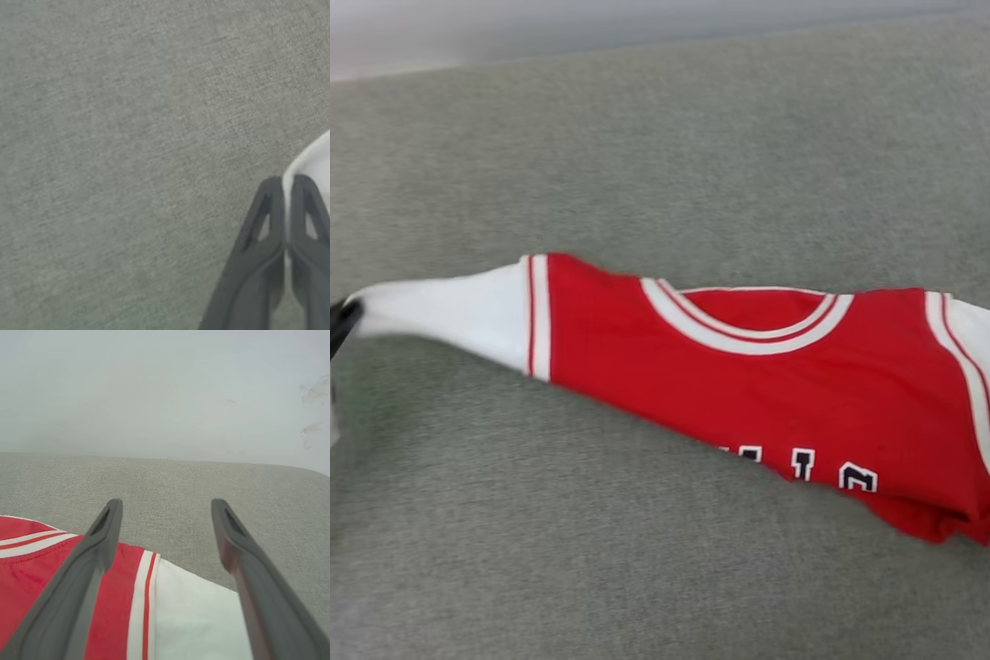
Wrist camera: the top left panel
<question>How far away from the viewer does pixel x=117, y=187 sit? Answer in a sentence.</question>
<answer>The distance from the camera to pixel x=117, y=187 is 17.6 centimetres.</answer>
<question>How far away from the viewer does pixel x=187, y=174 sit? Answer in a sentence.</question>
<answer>The distance from the camera to pixel x=187, y=174 is 17.0 centimetres.</answer>
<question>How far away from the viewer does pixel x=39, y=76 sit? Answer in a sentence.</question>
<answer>The distance from the camera to pixel x=39, y=76 is 20.6 centimetres.</answer>
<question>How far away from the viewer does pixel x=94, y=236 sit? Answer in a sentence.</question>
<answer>The distance from the camera to pixel x=94, y=236 is 17.2 centimetres.</answer>
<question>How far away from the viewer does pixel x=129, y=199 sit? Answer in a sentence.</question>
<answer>The distance from the camera to pixel x=129, y=199 is 17.3 centimetres.</answer>
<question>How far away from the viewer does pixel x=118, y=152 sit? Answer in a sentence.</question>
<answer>The distance from the camera to pixel x=118, y=152 is 18.1 centimetres.</answer>
